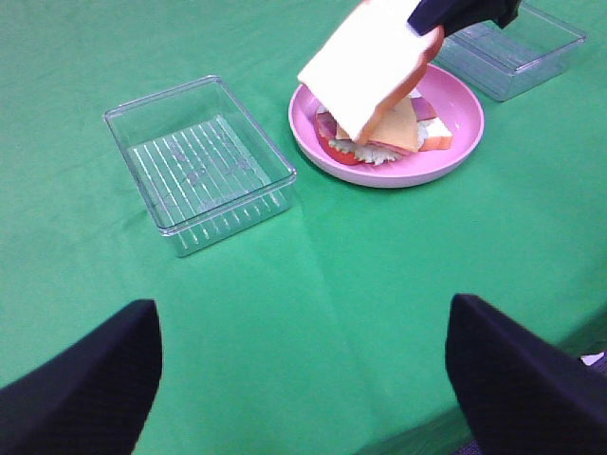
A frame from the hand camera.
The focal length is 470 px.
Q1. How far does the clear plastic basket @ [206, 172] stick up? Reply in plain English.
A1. As it sits, the clear plastic basket @ [206, 172] is 4.8 cm tall.

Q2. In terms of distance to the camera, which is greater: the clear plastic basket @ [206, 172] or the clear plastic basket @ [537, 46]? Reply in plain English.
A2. Of the clear plastic basket @ [206, 172] and the clear plastic basket @ [537, 46], the one with the larger depth is the clear plastic basket @ [537, 46].

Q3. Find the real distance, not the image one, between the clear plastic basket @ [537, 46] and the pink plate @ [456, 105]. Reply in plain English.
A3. The distance of the clear plastic basket @ [537, 46] from the pink plate @ [456, 105] is about 18.8 cm.

